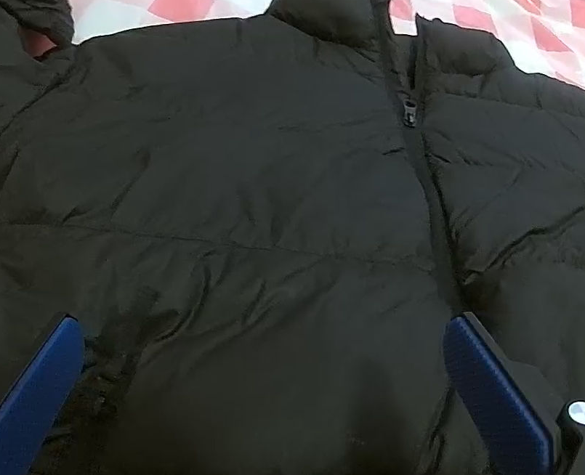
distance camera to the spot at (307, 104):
273 mm
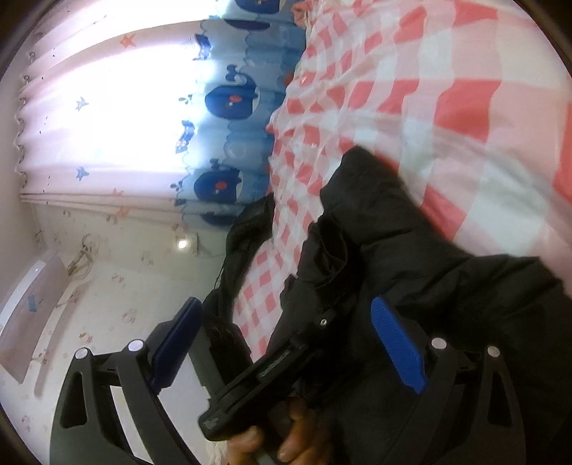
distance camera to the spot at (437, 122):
135 mm
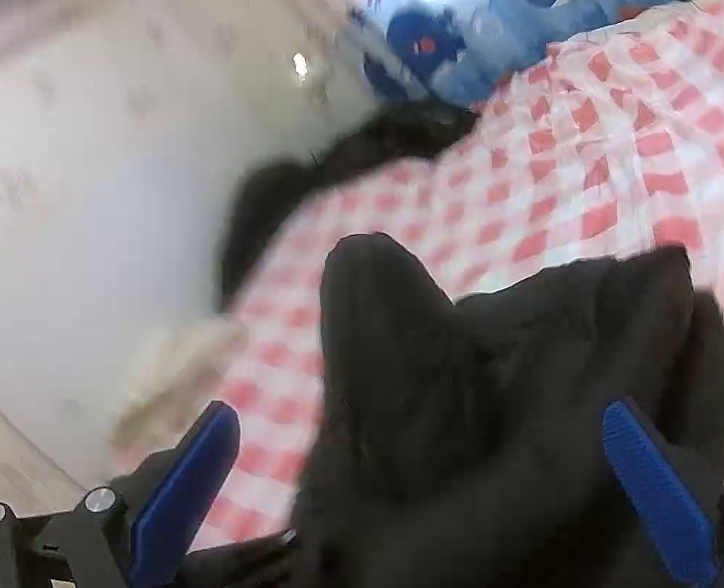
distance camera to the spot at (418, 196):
984 mm
